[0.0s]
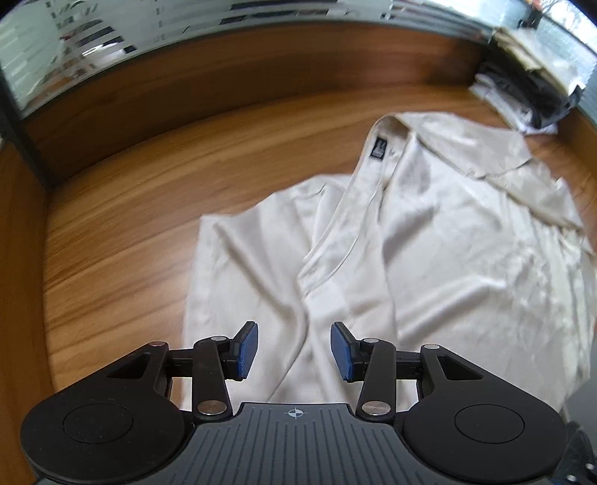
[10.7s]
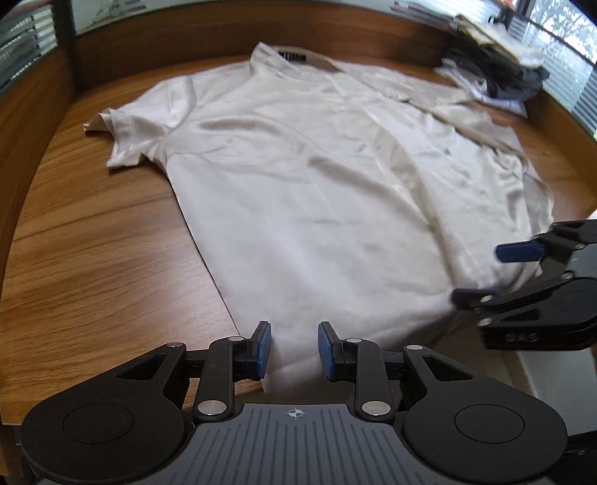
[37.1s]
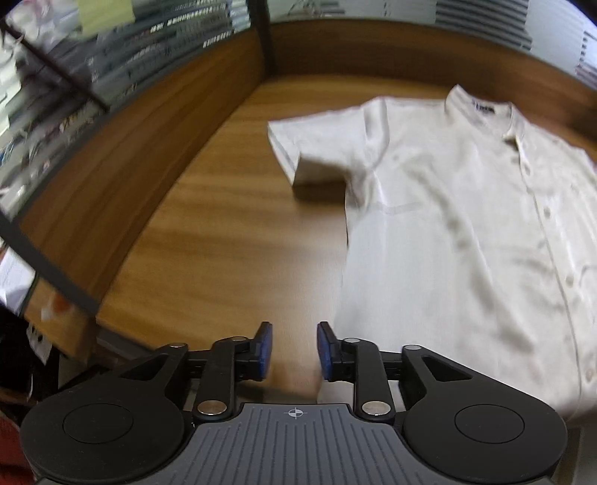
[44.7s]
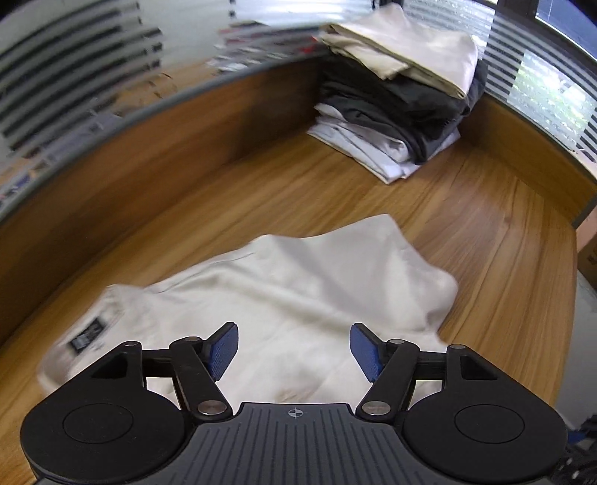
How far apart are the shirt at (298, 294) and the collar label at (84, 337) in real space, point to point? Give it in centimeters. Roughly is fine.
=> 21
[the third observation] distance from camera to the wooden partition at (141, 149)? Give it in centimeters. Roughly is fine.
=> 23
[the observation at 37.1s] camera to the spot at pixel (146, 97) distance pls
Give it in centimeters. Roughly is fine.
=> 21
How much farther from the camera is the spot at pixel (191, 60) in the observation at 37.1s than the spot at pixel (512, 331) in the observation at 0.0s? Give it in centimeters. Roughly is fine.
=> 5
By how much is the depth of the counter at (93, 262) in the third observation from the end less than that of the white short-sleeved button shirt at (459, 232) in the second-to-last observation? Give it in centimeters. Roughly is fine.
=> 5
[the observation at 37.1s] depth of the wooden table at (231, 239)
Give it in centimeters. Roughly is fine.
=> 23
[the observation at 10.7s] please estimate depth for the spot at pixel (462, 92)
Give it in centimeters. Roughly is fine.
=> 39
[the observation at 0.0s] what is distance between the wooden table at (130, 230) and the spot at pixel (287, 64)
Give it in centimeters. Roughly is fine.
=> 29
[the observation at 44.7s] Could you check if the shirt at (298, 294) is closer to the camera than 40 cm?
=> yes
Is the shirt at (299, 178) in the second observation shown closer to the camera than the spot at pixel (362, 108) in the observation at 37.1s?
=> yes
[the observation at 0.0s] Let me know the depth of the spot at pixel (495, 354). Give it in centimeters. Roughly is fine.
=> 19
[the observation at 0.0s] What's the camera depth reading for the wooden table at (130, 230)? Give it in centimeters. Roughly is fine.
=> 24
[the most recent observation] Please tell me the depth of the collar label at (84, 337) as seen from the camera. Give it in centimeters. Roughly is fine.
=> 20
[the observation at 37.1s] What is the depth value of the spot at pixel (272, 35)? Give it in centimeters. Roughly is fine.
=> 40
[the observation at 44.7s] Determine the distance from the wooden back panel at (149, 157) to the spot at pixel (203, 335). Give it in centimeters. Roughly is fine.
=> 19
